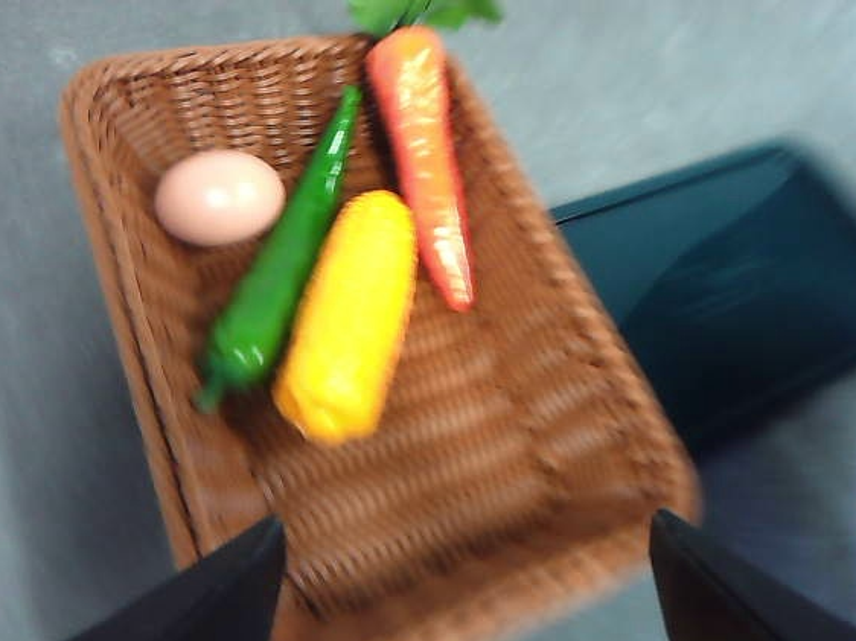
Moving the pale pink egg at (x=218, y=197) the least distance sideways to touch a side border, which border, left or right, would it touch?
left
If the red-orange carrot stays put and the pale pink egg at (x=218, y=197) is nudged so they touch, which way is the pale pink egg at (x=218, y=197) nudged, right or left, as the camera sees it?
right
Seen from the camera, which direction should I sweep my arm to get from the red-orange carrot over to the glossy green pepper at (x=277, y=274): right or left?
left
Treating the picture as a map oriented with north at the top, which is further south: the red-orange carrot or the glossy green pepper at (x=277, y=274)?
the glossy green pepper
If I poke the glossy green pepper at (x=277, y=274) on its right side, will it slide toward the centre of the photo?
no
